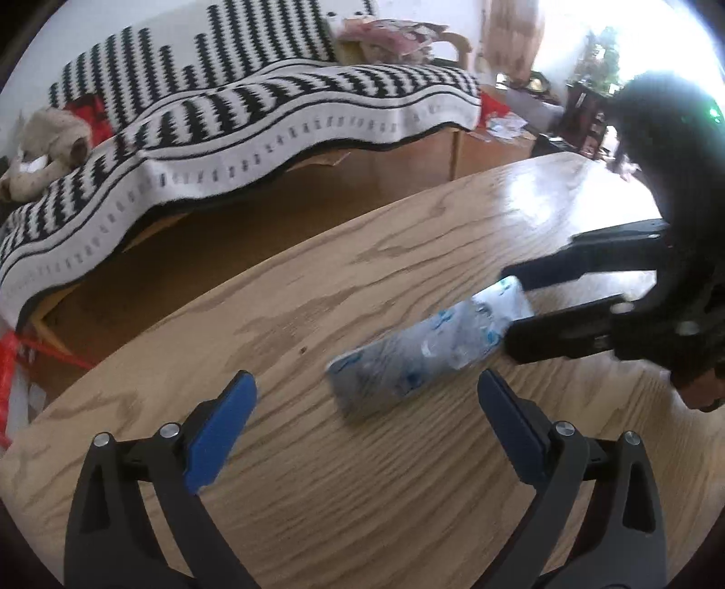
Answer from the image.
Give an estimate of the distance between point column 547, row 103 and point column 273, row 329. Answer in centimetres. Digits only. 260.7
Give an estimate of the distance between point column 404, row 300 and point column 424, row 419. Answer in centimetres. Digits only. 6.7
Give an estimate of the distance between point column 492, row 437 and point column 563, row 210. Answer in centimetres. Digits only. 24.4
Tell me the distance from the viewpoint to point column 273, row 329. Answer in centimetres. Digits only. 14.3
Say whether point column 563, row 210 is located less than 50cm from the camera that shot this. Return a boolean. true
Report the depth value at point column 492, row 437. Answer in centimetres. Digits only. 10.7
